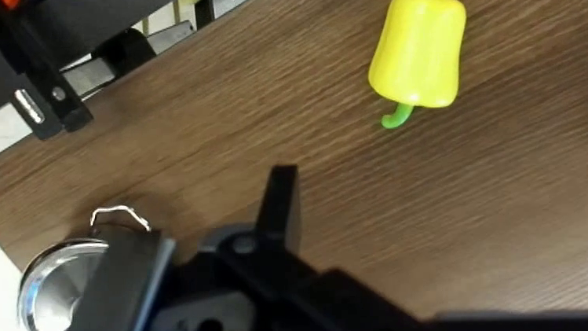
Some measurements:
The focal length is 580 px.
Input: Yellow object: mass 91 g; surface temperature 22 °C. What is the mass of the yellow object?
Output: 91 g
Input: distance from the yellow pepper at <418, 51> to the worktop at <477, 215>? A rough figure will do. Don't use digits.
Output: one hundred twenty millimetres
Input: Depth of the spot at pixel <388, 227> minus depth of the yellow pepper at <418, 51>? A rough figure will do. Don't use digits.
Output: seventy-five millimetres
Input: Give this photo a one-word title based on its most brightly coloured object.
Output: Pepper
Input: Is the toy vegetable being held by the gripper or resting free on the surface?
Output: Resting free on the surface
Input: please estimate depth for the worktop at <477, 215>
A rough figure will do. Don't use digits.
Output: three hundred fifty-three millimetres
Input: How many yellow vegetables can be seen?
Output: There is one yellow vegetable.
